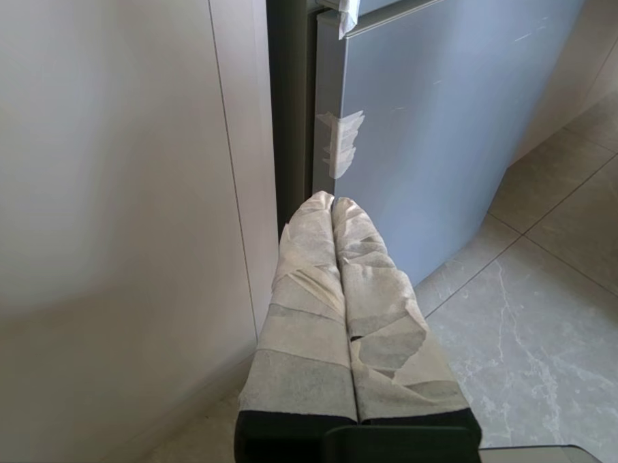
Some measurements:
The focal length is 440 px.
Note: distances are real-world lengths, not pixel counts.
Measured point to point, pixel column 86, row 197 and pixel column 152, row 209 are 8.1 cm apart.
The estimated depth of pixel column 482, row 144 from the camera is 85.9 cm.
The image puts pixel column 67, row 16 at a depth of 32.9 cm.
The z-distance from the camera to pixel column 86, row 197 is 43.5 cm.
